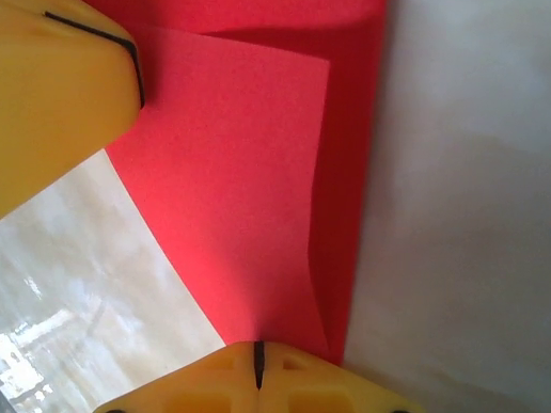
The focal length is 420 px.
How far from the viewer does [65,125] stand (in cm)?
7.1

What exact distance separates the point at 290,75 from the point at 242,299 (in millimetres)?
48

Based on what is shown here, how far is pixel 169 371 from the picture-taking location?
0.126 metres

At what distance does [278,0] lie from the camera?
6.1 cm

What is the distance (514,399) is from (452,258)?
2.4 centimetres

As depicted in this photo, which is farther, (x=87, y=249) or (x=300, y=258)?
(x=87, y=249)

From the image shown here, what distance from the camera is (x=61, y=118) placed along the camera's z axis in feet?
0.231

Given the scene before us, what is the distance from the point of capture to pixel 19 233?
0.162 meters

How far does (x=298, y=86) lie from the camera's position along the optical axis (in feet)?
0.212

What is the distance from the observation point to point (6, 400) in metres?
0.290

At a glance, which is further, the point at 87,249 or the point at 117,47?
the point at 87,249

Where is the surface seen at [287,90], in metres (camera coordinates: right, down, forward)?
(0.002, -0.018, 0.066)

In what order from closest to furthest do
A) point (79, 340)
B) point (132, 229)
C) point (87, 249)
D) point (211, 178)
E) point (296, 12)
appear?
point (296, 12)
point (211, 178)
point (132, 229)
point (87, 249)
point (79, 340)

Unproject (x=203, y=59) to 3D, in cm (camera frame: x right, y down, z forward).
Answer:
(-1.3, -2.6, 7.3)

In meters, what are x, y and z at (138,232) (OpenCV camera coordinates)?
(-0.036, 0.007, 0.109)

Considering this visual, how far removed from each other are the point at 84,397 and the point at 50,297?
0.052 m

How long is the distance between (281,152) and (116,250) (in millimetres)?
71

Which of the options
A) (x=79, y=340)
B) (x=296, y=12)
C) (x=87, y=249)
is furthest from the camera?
(x=79, y=340)

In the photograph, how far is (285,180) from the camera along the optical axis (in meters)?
0.072

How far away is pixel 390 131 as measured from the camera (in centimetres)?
6.1

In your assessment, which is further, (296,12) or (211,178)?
(211,178)

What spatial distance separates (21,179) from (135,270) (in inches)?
2.08

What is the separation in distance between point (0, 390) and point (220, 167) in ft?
1.020
